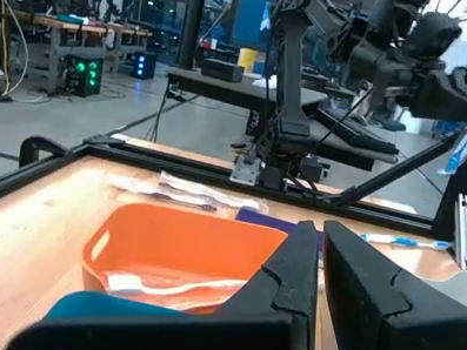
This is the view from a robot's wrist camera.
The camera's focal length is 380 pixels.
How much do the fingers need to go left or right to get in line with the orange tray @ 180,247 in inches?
left by 5.0 inches
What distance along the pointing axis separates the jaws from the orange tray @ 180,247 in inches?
11.0 inches
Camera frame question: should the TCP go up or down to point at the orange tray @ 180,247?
down
